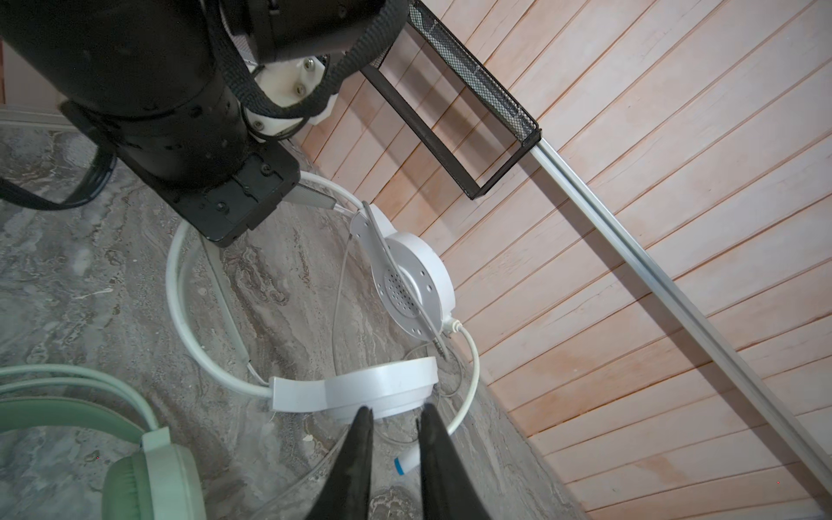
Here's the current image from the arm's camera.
<question>Which is it in the photo: is the white headphones seen at (411, 280) to the left or to the right of the green headset seen at (151, 482)?</question>
<answer>right</answer>
<question>Would the fingertips overshoot the green headset seen at (151, 482) if the gripper advanced 2 centimeters?</question>
<answer>No.</answer>
<question>To get to the green headset seen at (151, 482), what vertical direction in the photo does the white headphones seen at (411, 280) need to move in?</question>
<answer>down</answer>
